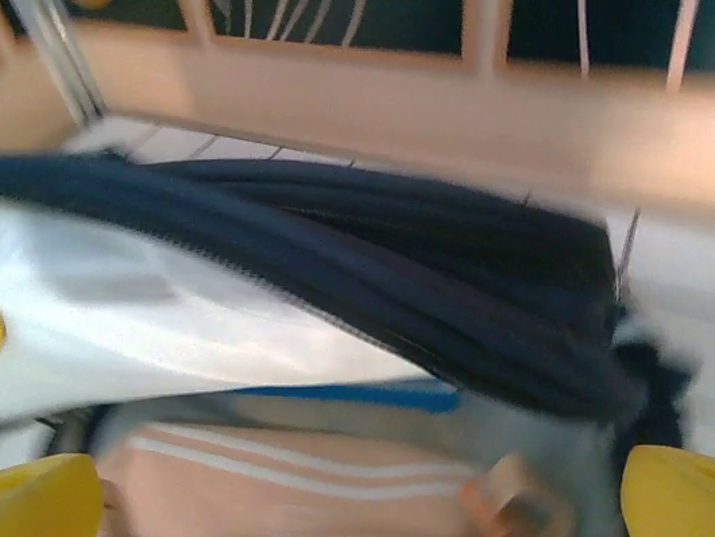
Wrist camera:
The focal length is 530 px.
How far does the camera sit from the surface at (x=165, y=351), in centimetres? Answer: Around 15.8 centimetres.
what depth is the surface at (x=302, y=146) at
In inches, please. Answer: Somewhere near 26.0 inches.
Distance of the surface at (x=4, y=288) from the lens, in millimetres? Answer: It's roughly 145 millimetres from the lens.
